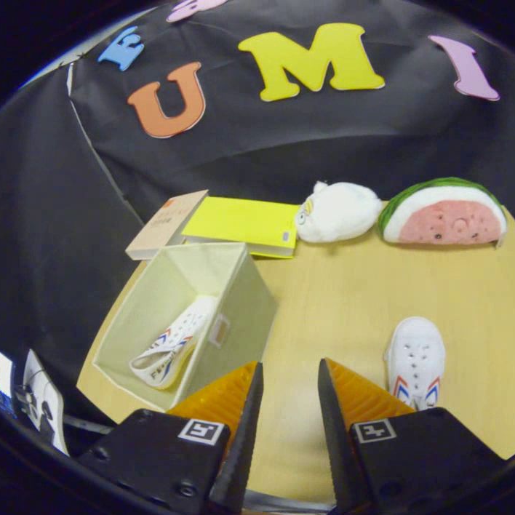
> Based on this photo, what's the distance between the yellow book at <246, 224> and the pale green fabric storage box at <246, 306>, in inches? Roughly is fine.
About 10 inches, straight-line.
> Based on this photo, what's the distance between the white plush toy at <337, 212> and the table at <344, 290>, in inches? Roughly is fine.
About 7 inches, straight-line.
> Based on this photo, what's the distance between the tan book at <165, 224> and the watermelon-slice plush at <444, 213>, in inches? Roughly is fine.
About 26 inches, straight-line.
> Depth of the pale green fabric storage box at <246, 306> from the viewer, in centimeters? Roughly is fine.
About 33 centimeters from the camera.
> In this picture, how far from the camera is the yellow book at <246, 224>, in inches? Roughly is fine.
I'd estimate 21 inches.
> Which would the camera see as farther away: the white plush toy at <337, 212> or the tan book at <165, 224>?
Looks like the tan book.
